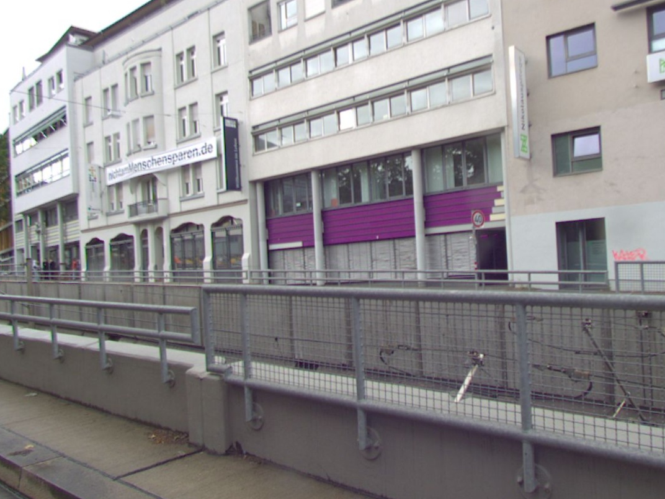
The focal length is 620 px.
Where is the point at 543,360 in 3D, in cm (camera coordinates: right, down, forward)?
(383, 195, 1103)

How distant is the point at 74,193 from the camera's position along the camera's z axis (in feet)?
161

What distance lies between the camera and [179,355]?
19.4m

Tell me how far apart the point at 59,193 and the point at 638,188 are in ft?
145

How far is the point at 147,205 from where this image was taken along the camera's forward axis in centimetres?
4294

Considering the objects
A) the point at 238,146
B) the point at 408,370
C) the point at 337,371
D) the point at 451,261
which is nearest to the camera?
the point at 408,370

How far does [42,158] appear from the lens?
177ft

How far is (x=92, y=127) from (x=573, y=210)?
123 ft

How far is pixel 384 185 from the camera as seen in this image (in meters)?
31.0

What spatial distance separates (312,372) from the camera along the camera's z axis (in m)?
15.6

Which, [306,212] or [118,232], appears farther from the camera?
[118,232]

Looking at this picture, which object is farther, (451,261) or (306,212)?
(306,212)

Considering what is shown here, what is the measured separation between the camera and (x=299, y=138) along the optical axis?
124ft

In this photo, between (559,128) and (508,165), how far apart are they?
92.5 inches

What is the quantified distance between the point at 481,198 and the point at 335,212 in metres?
8.40

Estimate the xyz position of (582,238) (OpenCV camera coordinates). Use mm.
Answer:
(11024, -459, 26838)

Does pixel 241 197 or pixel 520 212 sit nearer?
pixel 520 212

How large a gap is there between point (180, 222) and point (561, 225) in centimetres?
2454

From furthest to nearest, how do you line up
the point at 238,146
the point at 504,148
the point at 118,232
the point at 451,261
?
the point at 118,232 > the point at 238,146 > the point at 451,261 > the point at 504,148

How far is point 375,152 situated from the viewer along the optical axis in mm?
28579

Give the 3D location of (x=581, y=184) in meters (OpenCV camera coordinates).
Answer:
(9.06, -2.32, 22.14)

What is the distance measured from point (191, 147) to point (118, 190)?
405 inches

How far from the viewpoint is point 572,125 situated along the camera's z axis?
22398mm
